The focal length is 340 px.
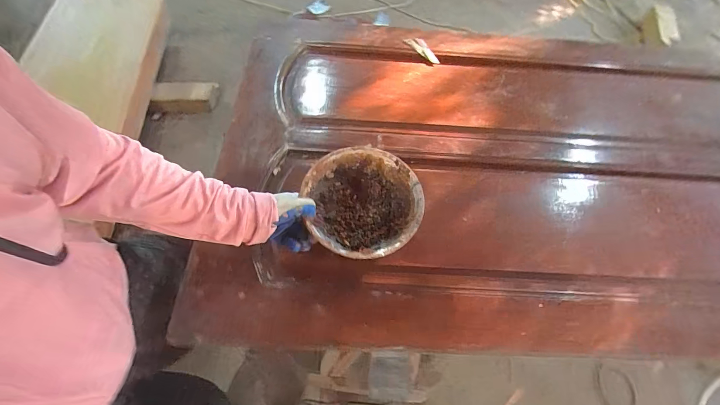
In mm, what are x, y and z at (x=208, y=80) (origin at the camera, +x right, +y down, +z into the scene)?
(-852, -687, 1882)

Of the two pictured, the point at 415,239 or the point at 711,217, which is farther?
the point at 711,217

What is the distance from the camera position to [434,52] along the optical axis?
36.01 inches

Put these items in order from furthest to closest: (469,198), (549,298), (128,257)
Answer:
1. (469,198)
2. (549,298)
3. (128,257)

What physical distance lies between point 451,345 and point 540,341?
0.489 feet

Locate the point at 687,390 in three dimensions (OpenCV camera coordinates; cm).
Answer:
(115.2, 66.3, 118.0)

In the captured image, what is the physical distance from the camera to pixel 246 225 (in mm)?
475

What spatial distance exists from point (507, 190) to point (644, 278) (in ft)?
0.938

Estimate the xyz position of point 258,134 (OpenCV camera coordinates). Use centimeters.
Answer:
(-22.0, -14.7, 72.5)

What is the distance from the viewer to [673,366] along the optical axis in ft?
3.963

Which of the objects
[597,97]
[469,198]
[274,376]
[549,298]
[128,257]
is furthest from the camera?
[274,376]

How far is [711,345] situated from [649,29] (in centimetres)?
216.8

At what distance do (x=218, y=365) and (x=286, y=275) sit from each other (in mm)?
637

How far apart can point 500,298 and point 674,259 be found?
0.368 m

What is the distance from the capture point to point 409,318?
555 mm

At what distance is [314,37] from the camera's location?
90.8 centimetres

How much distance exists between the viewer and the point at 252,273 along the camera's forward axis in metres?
0.576

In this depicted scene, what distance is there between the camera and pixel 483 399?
1.169 meters

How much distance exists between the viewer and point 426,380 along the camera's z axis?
3.900 ft

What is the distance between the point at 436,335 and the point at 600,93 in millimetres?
772

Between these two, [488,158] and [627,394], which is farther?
[627,394]

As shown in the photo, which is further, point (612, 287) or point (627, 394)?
point (627, 394)

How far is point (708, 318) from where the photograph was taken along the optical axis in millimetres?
579
